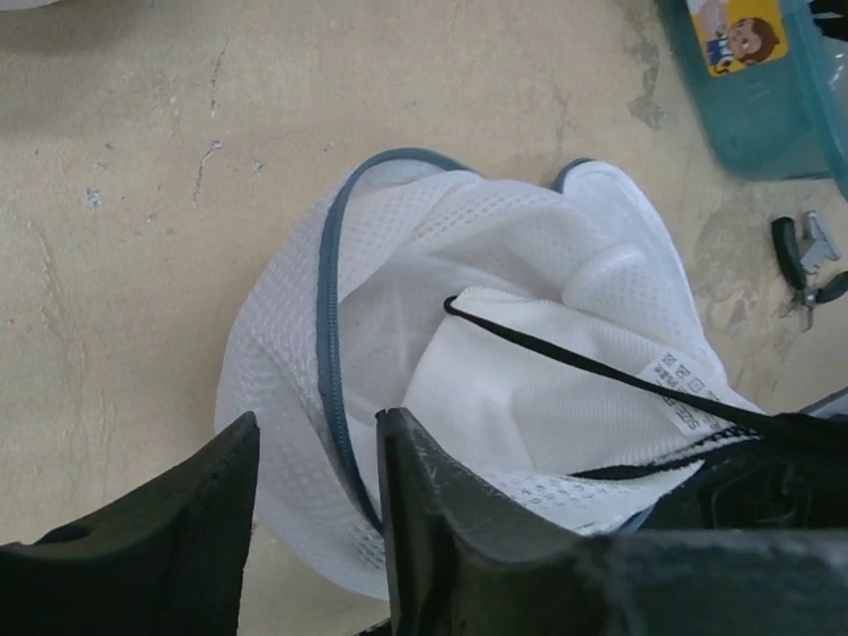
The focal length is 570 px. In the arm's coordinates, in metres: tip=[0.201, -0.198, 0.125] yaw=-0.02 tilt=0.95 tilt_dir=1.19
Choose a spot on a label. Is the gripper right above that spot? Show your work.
Label: pixel (740, 27)
Spot straight below the gripper: (284, 406)
Gap right in the image ≈ 0.286 m
Gap up in the image ≈ 0.207 m
Image right, in the arm's axes = (cos(yaw), sin(yaw)) = (cos(-0.02), sin(-0.02)) = (1.000, -0.020)
Image up, in the arm's axes = (-sin(yaw), cos(yaw)) = (0.020, 1.000)
Move = gap right × image right + gap up × image up = 0.286 × (1.000, -0.020) + 0.207 × (0.020, 1.000) = (0.290, 0.201) m
New position = tip + move = (0.201, -0.198) + (0.290, 0.201) = (0.491, 0.003) m
Distance to move = √(0.290² + 0.201²) = 0.353 m
Lined up (within 0.02 m)? 0.353 ≥ 0.02, so no
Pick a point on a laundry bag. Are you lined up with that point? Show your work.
Laundry bag: pixel (436, 248)
Spot straight below the gripper: (284, 406)
Gap right in the image ≈ 0.079 m
Gap up in the image ≈ 0.061 m
Image right, in the arm's axes = (cos(yaw), sin(yaw)) = (cos(-0.02), sin(-0.02)) = (1.000, -0.020)
Image up, in the arm's axes = (-sin(yaw), cos(yaw)) = (0.020, 1.000)
Move = gap right × image right + gap up × image up = 0.079 × (1.000, -0.020) + 0.061 × (0.020, 1.000) = (0.080, 0.059) m
New position = tip + move = (0.201, -0.198) + (0.080, 0.059) = (0.281, -0.139) m
Distance to move = √(0.080² + 0.059²) = 0.099 m
Lined up (within 0.02 m)? 0.099 ≥ 0.02, so no
